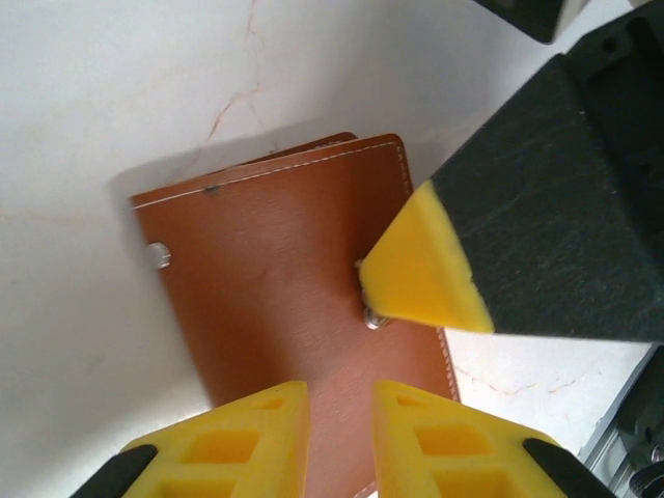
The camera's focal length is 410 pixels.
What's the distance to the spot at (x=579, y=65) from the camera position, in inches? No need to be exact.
Roughly 3 in.
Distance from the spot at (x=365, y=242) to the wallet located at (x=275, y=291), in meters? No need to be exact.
Roughly 0.03 m.
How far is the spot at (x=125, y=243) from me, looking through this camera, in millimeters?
Roughly 107 mm.
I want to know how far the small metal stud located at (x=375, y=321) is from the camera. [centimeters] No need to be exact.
Roughly 13 cm.
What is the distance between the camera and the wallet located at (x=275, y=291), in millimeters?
Roughly 119 mm.
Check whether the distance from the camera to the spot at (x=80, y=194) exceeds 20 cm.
No.
